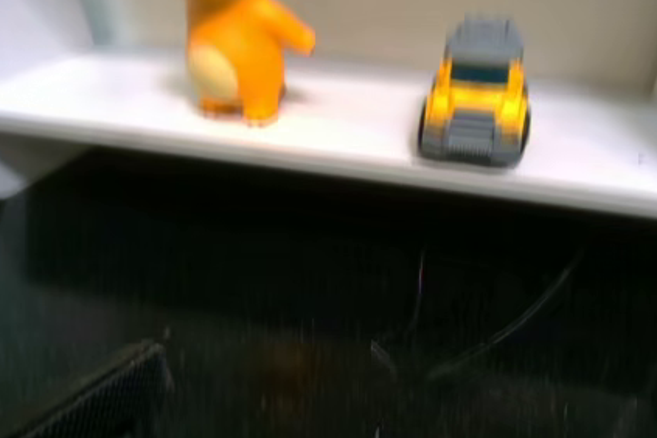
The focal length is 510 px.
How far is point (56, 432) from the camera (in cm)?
6.8
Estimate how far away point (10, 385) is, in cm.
27.6
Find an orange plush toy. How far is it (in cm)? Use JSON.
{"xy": [243, 25], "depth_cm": 31.0}
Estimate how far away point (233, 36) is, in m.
0.31
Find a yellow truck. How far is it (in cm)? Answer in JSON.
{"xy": [477, 111], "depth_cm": 26.6}
